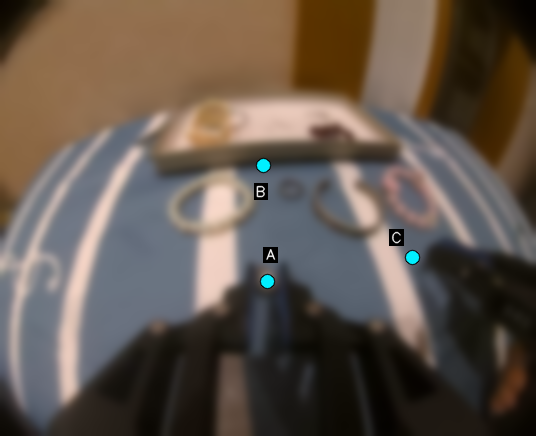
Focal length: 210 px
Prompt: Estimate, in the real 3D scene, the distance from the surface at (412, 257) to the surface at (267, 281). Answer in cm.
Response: 12.7 centimetres.

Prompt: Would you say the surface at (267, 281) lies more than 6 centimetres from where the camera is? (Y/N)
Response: Y.

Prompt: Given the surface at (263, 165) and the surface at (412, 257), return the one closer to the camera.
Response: The surface at (412, 257).

